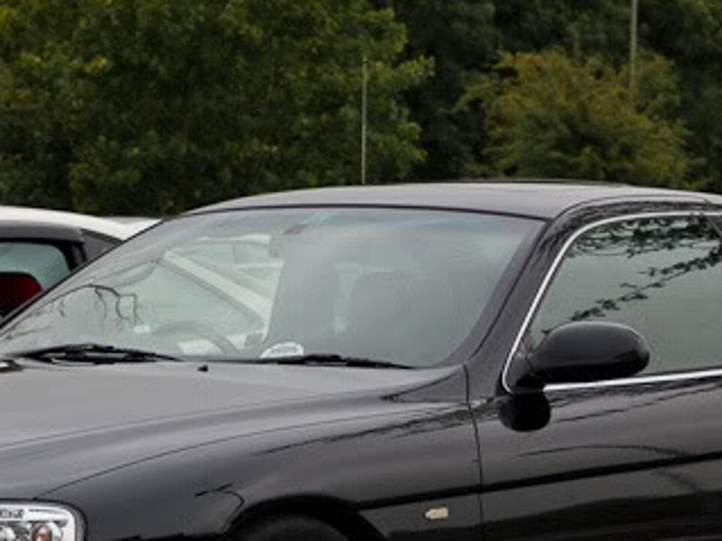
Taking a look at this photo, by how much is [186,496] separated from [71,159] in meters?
32.9

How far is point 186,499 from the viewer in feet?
22.2

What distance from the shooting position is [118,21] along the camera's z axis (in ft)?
126

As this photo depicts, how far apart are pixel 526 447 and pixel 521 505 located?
0.16m

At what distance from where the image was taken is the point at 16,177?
3955 centimetres

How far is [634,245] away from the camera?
836cm

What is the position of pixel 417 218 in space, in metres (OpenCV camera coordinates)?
(0.15, -0.14, 8.24)

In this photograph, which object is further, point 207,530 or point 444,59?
point 444,59

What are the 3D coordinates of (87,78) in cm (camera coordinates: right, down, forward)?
(-336, -236, 3849)

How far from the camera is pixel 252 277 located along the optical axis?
8251 millimetres

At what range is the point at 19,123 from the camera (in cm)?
3954

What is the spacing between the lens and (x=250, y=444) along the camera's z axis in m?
6.95

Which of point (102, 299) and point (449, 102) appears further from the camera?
point (449, 102)

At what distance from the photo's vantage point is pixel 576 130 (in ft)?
169

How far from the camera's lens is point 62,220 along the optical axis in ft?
37.2

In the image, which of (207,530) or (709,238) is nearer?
(207,530)

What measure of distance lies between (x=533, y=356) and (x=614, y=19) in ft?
217

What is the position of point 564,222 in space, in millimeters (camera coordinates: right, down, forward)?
(530, -123, 8175)

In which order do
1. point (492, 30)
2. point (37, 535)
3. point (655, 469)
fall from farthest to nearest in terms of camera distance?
point (492, 30), point (655, 469), point (37, 535)

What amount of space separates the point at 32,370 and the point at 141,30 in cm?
3070

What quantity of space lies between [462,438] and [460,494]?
15 centimetres

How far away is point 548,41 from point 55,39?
3510cm

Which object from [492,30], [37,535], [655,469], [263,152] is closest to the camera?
[37,535]
